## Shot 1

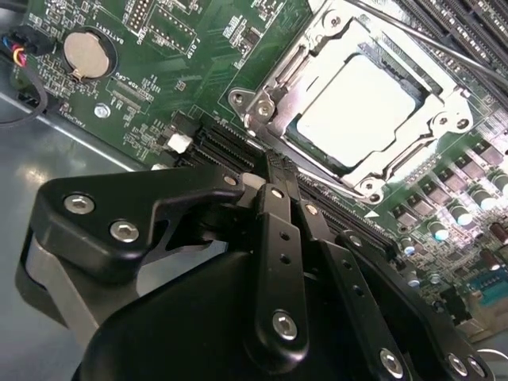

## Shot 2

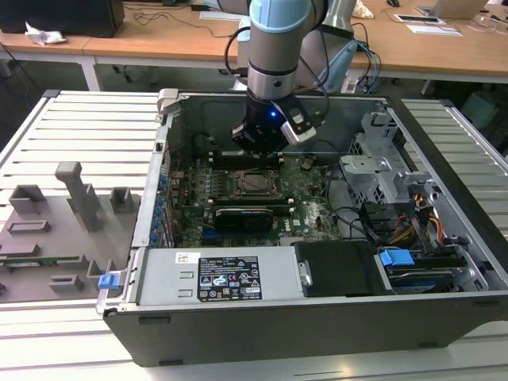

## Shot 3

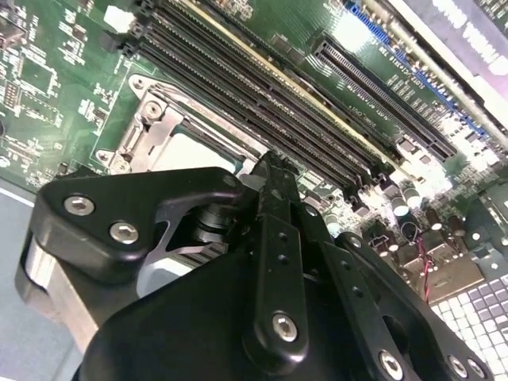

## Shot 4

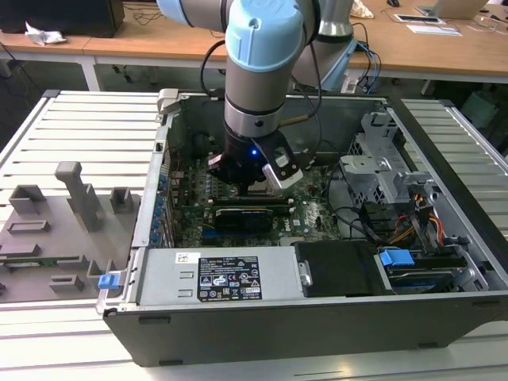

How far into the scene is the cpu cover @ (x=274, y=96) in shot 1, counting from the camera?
14.4 cm
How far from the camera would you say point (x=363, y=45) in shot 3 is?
13.7 cm
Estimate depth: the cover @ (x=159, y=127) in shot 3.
16.4 cm
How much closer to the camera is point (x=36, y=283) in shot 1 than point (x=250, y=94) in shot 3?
7.6 cm
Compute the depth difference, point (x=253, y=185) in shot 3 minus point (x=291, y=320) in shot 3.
6.2 cm
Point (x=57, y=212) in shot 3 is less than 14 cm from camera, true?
yes
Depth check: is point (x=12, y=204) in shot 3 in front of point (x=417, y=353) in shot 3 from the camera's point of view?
no
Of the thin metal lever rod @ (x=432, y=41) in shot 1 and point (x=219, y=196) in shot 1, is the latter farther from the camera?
no
